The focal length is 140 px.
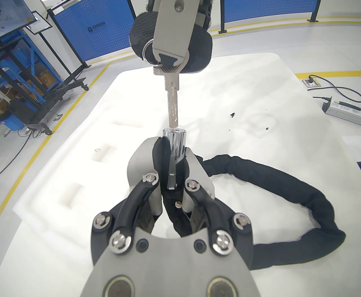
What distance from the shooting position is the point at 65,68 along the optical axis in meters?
2.390

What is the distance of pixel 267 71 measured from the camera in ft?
1.238

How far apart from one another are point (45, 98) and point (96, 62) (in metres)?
1.607

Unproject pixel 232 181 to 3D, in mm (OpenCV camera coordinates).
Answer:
(95, 48, 213)

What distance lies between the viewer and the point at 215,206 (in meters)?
0.074

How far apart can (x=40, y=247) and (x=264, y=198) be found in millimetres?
366

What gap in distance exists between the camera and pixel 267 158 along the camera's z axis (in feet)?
0.734

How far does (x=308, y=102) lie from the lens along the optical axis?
0.278 m

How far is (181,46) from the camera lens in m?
0.079

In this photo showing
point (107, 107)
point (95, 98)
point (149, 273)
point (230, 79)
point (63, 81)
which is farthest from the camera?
point (63, 81)

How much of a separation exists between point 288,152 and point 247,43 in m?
2.537

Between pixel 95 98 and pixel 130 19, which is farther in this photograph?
pixel 130 19

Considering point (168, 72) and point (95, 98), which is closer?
point (168, 72)

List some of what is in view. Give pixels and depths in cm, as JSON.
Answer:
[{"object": "lock", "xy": [175, 143], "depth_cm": 10.1}, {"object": "key", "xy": [173, 103], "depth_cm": 10.2}]

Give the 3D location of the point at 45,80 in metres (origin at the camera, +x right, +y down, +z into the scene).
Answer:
(-2.267, -1.263, 2.227)

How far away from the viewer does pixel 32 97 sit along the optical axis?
1743mm

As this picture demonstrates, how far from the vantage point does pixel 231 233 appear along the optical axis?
68mm

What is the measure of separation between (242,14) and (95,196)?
3.549m
